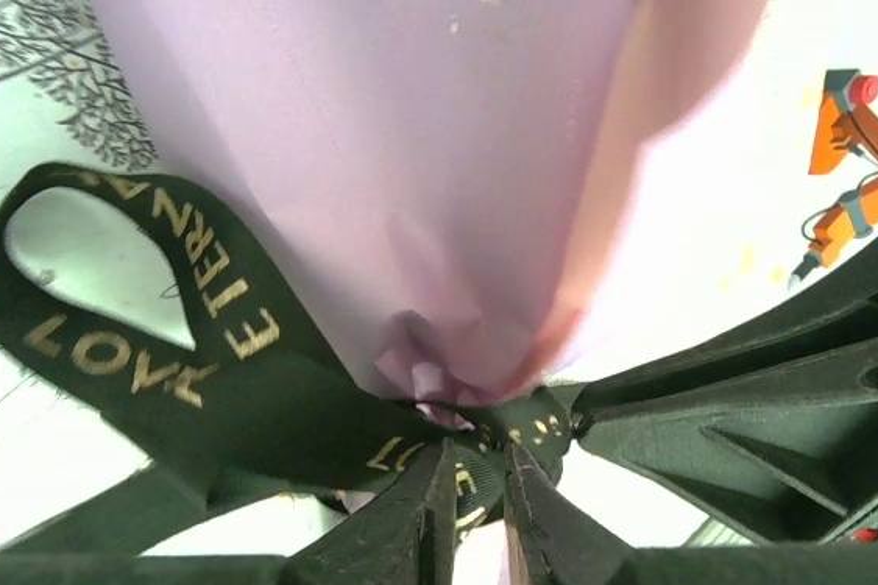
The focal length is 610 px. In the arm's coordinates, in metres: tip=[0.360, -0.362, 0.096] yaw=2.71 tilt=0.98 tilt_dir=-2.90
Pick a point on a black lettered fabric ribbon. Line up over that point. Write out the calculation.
Black lettered fabric ribbon: pixel (251, 414)
Where the gripper would land: (460, 446)
Offset right in the image ≈ -0.042 m
Offset up in the image ≈ 0.016 m
Image right, in the arm's axes = (cos(yaw), sin(yaw)) = (cos(2.71), sin(2.71)) = (-0.908, 0.418)
Image up, in the arm's axes = (-sin(yaw), cos(yaw)) = (-0.418, -0.908)
Move = offset right × image right + offset up × image up = -0.042 × (-0.908, 0.418) + 0.016 × (-0.418, -0.908) = (0.031, -0.032) m
New position = tip + move = (0.360, -0.362) + (0.031, -0.032) = (0.391, -0.394) m
Distance to move = √(0.031² + (-0.032)²) = 0.045 m
Lined up to begin with (within 0.02 m)? 0.045 ≥ 0.02, so no
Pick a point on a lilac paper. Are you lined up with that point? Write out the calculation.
Lilac paper: pixel (428, 156)
Where the gripper would land: (460, 446)
Offset right in the image ≈ -0.003 m
Offset up in the image ≈ 0.069 m
Image right, in the arm's axes = (cos(yaw), sin(yaw)) = (cos(2.71), sin(2.71)) = (-0.908, 0.418)
Image up, in the arm's axes = (-sin(yaw), cos(yaw)) = (-0.418, -0.908)
Move = offset right × image right + offset up × image up = -0.003 × (-0.908, 0.418) + 0.069 × (-0.418, -0.908) = (-0.026, -0.064) m
New position = tip + move = (0.360, -0.362) + (-0.026, -0.064) = (0.334, -0.426) m
Distance to move = √((-0.026)² + (-0.064)²) = 0.069 m
Lined up (within 0.02 m)? 0.069 ≥ 0.02, so no
